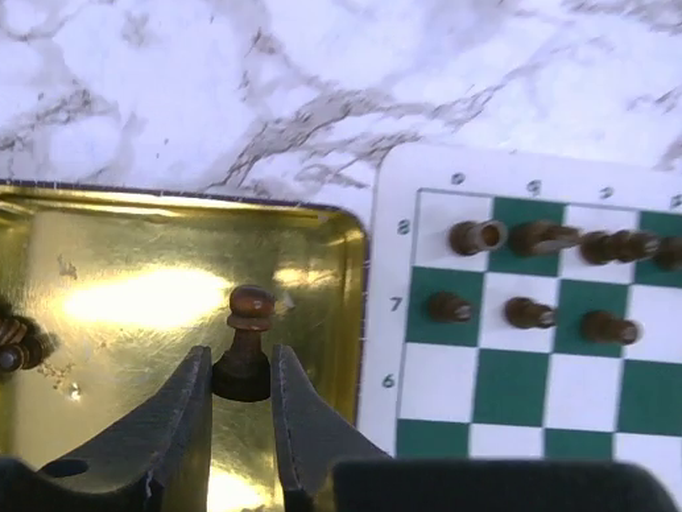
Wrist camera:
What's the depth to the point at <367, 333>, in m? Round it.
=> 0.28 m
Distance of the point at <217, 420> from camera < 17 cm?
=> no
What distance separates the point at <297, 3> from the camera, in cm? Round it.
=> 28 cm
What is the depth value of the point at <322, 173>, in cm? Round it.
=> 28 cm
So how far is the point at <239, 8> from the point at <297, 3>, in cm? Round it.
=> 3 cm
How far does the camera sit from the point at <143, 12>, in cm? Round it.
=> 26 cm
